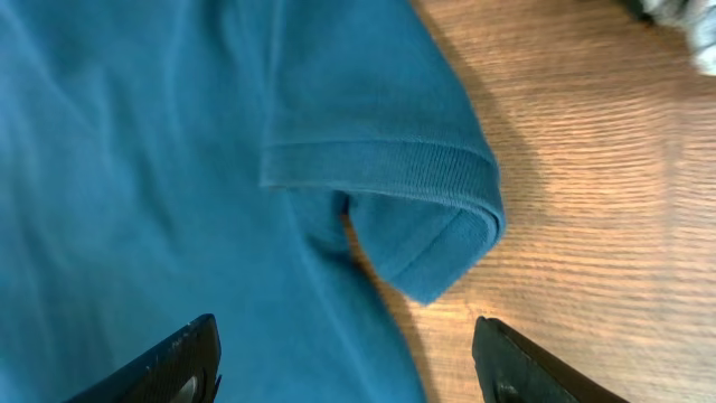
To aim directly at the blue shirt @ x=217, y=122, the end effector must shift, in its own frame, up.
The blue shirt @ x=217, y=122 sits 15.5cm from the gripper's fingertips.
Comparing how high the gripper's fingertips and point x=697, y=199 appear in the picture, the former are lower.
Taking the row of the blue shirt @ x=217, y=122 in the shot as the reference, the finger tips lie below it.
